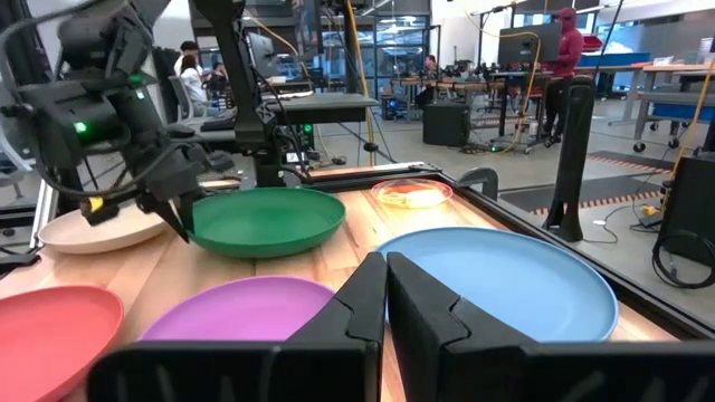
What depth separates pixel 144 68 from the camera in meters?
0.418

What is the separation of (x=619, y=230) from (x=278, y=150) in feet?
8.537

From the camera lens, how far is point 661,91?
10.815 feet

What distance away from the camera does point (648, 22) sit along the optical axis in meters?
4.163

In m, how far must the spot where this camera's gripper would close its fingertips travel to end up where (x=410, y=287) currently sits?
0.028

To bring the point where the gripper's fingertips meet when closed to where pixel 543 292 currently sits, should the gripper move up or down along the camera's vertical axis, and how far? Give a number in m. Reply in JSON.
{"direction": "down", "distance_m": 0.080}

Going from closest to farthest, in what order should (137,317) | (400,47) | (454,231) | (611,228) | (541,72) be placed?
1. (137,317)
2. (454,231)
3. (611,228)
4. (541,72)
5. (400,47)

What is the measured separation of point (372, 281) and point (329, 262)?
1.342 ft

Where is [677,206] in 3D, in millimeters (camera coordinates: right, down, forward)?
(1736, 16, 1941)

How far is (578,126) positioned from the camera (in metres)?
2.010

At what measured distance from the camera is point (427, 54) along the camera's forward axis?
492.8cm

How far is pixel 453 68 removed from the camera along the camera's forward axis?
4.677 meters

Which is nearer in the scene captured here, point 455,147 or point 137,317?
point 137,317

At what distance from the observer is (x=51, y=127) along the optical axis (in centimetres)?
32.9

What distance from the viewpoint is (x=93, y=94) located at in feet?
1.211

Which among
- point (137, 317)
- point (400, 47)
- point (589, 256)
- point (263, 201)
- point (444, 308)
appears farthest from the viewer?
point (400, 47)

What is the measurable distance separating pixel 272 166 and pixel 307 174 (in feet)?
0.288

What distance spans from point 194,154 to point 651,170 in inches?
174.80

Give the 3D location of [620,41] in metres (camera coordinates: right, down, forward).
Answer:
(3.257, -1.992, 4.428)

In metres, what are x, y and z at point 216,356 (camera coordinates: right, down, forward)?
(-0.013, 0.015, 0.034)

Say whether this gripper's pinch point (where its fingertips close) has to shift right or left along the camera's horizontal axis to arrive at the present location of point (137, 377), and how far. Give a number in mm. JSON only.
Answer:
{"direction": "left", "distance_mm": 32}

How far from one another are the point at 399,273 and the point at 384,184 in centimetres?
70.1

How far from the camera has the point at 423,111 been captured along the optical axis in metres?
4.562

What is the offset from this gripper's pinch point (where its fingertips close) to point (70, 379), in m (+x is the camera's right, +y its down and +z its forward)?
(-0.233, 0.119, 0.170)

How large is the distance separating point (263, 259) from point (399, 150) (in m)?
4.007

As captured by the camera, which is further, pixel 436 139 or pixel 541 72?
pixel 436 139

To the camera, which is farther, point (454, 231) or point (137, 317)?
point (454, 231)
